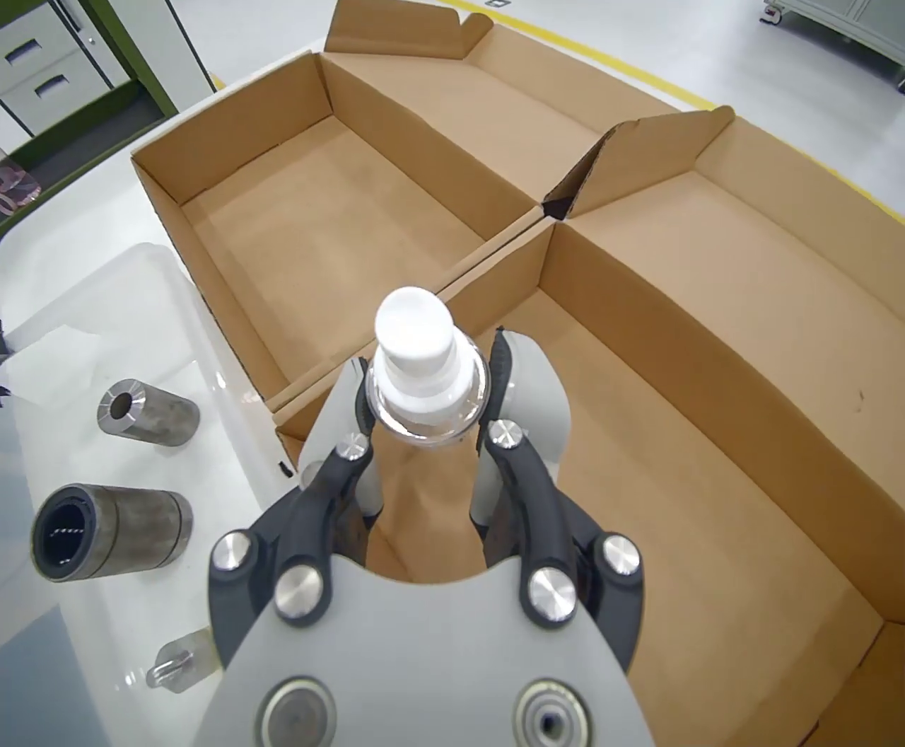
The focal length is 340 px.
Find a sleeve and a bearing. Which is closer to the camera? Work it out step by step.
Sleeve: pixel (147, 413), depth ≈ 21.7 cm
Bearing: pixel (110, 520), depth ≈ 17.5 cm
Comparison: 17.5 < 21.7
Answer: bearing
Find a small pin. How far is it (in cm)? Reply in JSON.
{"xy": [175, 666], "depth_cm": 15.7}
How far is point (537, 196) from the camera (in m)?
0.22
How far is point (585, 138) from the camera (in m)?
0.33
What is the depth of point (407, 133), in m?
0.29
